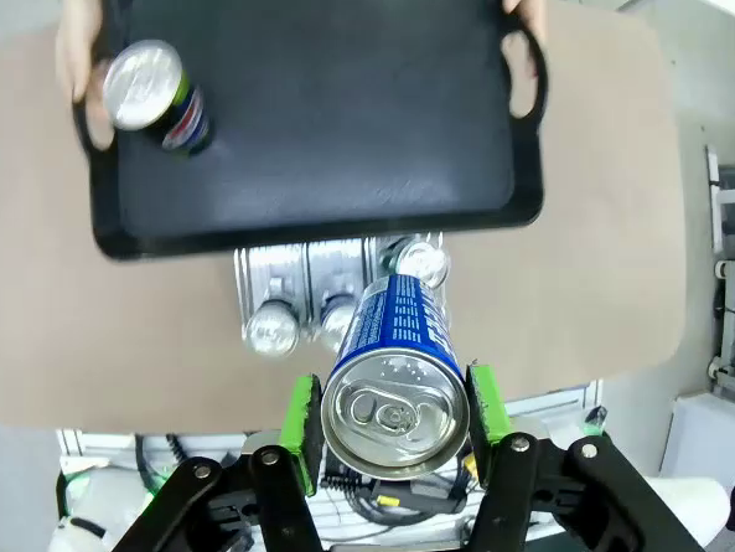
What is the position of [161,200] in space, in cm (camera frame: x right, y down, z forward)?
(-17.7, -6.5, 35.4)

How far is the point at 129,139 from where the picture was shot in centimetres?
34.3

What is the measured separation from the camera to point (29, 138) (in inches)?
18.88

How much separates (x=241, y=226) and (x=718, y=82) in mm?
2442

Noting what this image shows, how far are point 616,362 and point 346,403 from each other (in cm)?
64.4

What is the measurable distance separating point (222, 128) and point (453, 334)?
0.387m

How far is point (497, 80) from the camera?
0.376 meters

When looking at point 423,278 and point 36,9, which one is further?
point 36,9

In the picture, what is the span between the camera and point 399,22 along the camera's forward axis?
1.170 ft

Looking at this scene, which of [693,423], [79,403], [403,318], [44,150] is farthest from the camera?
[693,423]

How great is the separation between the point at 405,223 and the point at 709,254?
2.035 metres

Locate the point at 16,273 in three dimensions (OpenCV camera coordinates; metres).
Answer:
(-0.495, -0.003, 0.497)

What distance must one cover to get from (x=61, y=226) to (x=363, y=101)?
0.437 meters

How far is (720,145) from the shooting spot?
163.3 cm

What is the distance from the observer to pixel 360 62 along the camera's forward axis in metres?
0.358

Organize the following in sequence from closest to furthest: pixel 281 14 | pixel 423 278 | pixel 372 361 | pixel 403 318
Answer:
pixel 372 361, pixel 403 318, pixel 281 14, pixel 423 278

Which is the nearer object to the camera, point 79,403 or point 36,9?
point 79,403

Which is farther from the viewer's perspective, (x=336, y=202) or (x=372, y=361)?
(x=336, y=202)

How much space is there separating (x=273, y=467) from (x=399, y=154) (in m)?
0.315

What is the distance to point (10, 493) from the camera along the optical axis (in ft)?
4.281

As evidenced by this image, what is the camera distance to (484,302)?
1.923 ft

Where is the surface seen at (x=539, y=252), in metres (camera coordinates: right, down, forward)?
(0.239, -0.032, 0.591)

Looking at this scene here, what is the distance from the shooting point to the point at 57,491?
61.2cm
